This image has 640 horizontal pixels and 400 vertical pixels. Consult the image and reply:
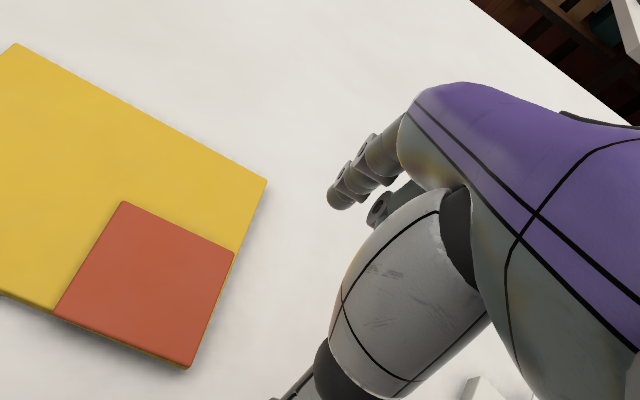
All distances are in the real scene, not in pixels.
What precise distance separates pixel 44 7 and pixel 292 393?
0.415m

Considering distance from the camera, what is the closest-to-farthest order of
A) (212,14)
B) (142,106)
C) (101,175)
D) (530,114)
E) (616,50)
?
1. (530,114)
2. (101,175)
3. (142,106)
4. (212,14)
5. (616,50)

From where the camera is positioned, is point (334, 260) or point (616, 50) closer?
point (334, 260)

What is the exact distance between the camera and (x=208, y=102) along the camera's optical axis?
435mm

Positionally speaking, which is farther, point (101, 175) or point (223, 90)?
point (223, 90)

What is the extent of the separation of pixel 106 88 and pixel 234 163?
0.121 meters

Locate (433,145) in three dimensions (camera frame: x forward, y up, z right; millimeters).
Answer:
(109, 13, 26)

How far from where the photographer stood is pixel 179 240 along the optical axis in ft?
1.110

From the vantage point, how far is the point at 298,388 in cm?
12.0

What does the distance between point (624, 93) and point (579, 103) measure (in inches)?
96.59

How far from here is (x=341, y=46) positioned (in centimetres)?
58.3

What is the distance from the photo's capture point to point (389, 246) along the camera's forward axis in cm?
9.3

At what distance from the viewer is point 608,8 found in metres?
1.875

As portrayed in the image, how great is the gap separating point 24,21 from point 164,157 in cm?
16.2

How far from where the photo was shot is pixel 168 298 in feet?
1.033

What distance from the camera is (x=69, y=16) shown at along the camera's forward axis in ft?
1.329

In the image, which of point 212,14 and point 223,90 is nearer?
point 223,90

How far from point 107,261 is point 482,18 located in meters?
0.773

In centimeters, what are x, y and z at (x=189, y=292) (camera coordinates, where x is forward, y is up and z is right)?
(32.4, -6.4, -9.0)

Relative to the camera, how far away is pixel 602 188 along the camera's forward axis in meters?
0.063

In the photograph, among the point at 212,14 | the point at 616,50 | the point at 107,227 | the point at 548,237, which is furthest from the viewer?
the point at 616,50

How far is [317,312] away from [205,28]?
1.007 feet

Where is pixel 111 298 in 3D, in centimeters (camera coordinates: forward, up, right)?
(29.7, -6.2, -13.2)
